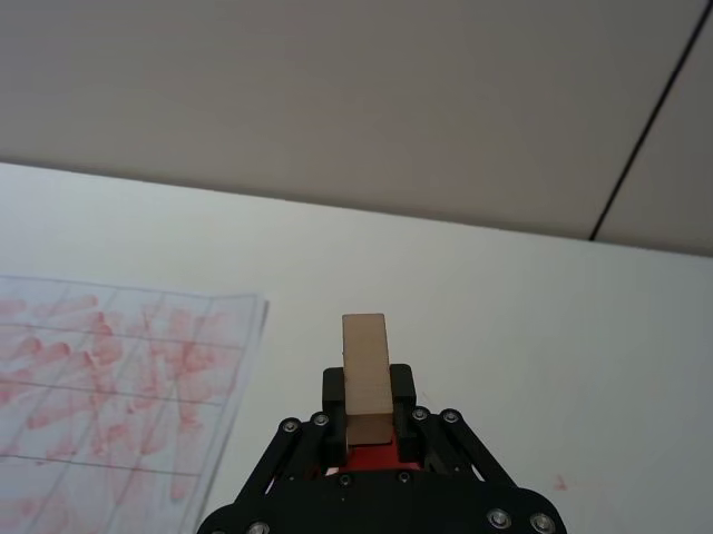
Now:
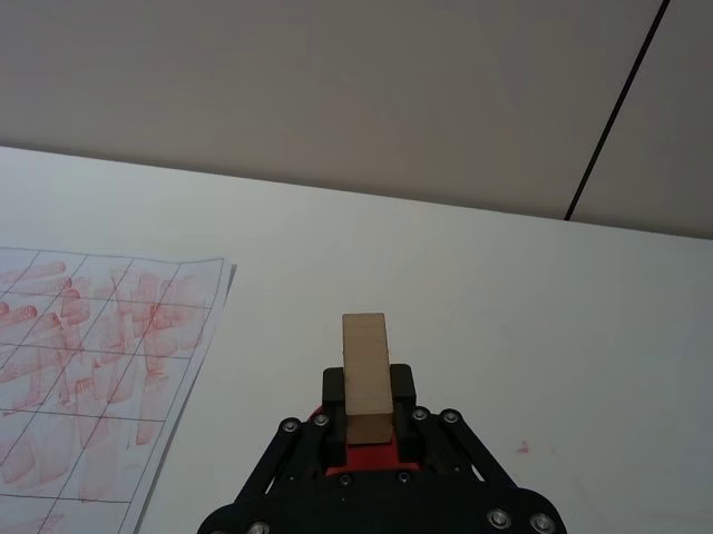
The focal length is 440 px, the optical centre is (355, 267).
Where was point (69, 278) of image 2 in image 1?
[101, 313]
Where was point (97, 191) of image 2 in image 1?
[127, 219]
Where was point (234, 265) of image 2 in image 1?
[267, 301]
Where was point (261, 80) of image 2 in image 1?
[296, 108]
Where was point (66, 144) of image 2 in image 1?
[96, 166]
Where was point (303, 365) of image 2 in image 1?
hidden
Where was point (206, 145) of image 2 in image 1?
[237, 170]
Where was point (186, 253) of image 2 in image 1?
[218, 287]
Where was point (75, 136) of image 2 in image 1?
[105, 159]
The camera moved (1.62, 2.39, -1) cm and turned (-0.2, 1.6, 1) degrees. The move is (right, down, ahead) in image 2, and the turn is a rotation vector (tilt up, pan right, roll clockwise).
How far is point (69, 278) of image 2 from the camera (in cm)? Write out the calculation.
Same point in image 1: (101, 313)
Lens distortion: small
Corrected for the turn = (101, 313) rotated by (0.2, -1.6, -1) degrees = (85, 317)
Disparity in y = 317 − 278 = 39 px
Pixels from centre = 317 − 267 = 50 px
Depth = (focal length × move down − pixels from centre × move ahead) / disparity = (440 × 2.39 − 50 × (-1)) / 39 = (1051.6 − (-50)) / 39 = 1101.6 / 39 = 28.2 cm
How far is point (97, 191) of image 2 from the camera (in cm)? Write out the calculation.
Same point in image 1: (127, 219)
Lens distortion: small
Corrected for the turn = (127, 219) rotated by (0.2, -1.6, -1) degrees = (110, 221)
Disparity in y = 221 − 191 = 30 px
Pixels from centre = 221 − 267 = -46 px
Depth = (focal length × move down − pixels from centre × move ahead) / disparity = (440 × 2.39 − (-46) × (-1)) / 30 = (1051.6 − 46) / 30 = 1005.6 / 30 = 33.5 cm
